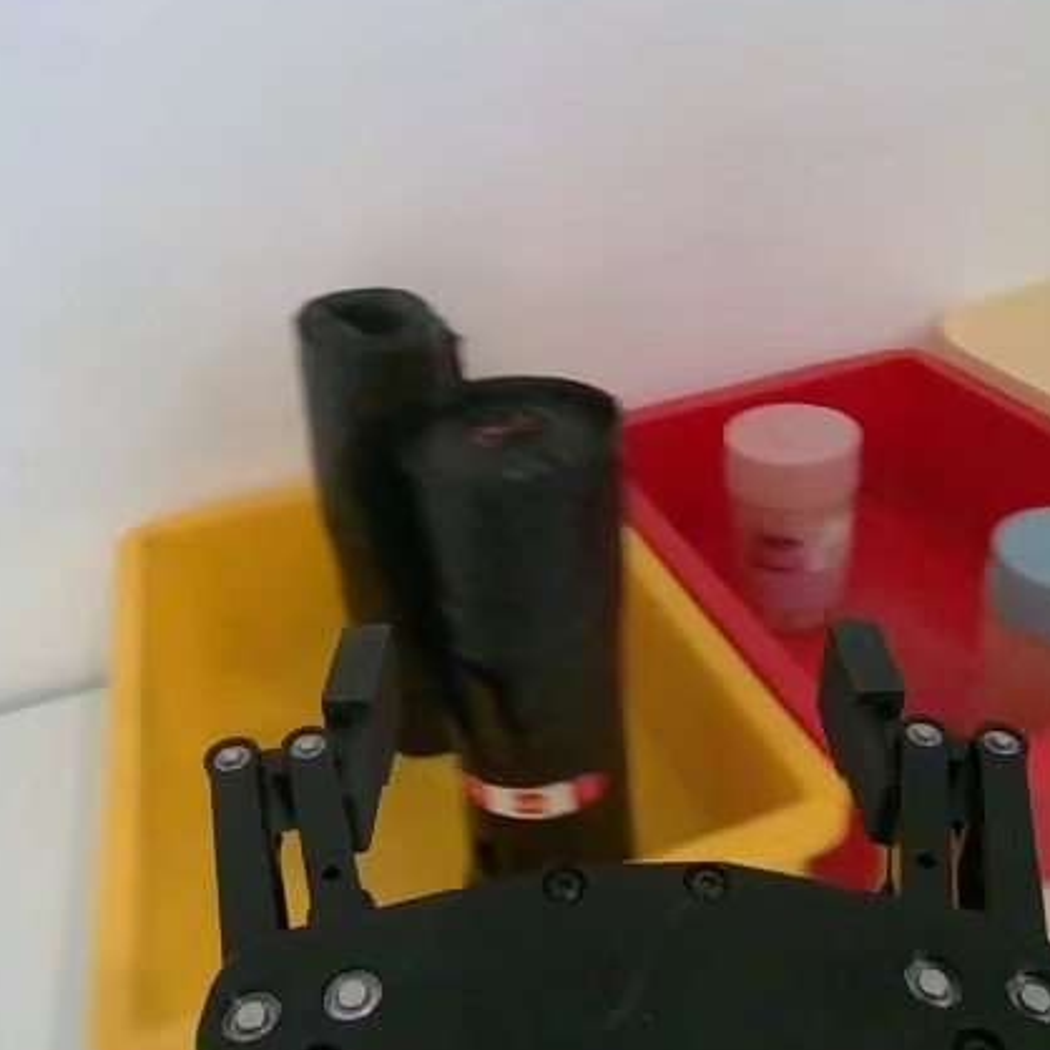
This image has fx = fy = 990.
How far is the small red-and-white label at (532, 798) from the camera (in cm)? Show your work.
Physical size ~ 3.2 cm
Endpoints: (476, 801), (601, 795)
Apparent size = sqrt((601 - 476)**2 + (801 - 795)**2) = 125 px
Depth = focal length * physical size / apparent size = 990 * 3.2 / 125 = 25.3 cm
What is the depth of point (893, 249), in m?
0.470
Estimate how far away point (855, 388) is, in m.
0.469
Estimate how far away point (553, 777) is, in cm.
24.2
